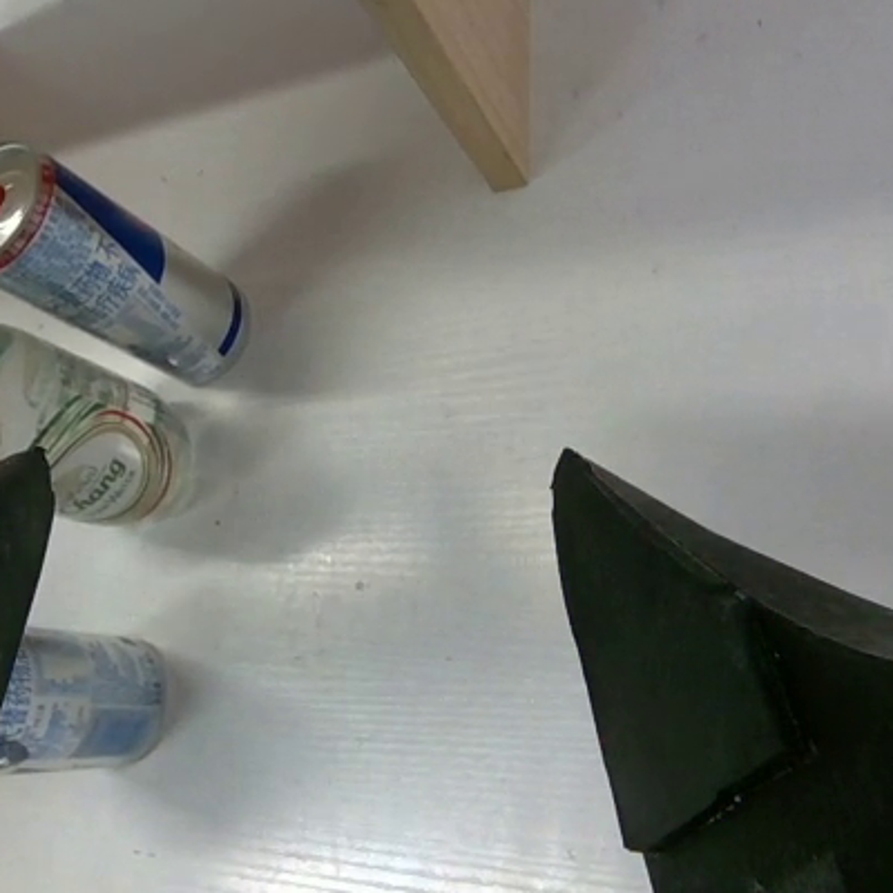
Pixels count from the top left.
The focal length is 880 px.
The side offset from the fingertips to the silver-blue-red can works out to 8.1cm left.
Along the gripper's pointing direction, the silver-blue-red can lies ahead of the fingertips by 15.8cm.
